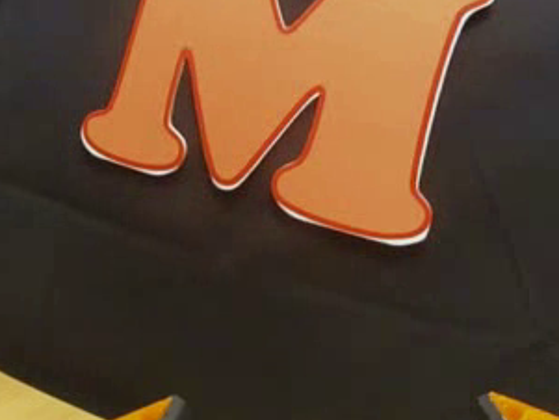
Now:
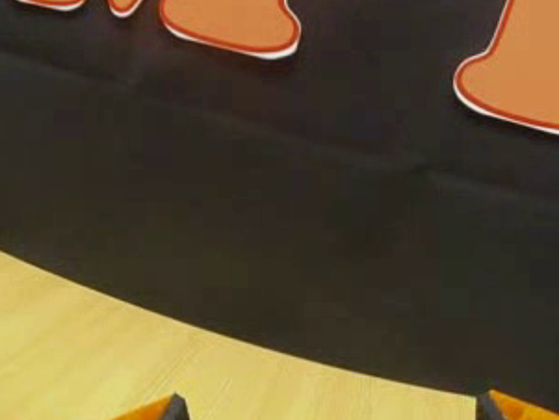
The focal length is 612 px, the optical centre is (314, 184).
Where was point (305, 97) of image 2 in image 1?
[426, 279]
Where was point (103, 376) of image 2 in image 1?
out of view
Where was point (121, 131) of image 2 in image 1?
[212, 304]
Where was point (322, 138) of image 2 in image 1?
[440, 322]
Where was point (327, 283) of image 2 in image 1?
out of view
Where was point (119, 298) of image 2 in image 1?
out of view
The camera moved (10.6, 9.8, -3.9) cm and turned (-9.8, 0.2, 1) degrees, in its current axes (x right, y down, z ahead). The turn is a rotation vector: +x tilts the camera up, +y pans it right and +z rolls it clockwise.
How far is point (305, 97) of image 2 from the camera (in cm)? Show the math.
Same point in image 1: (426, 279)
Lens distortion: too large to triangulate
Estimated depth ~ 58.2 cm
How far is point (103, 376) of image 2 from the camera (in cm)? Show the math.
Same point in image 1: out of view, so can't triangulate
Estimated depth ~ 54.4 cm
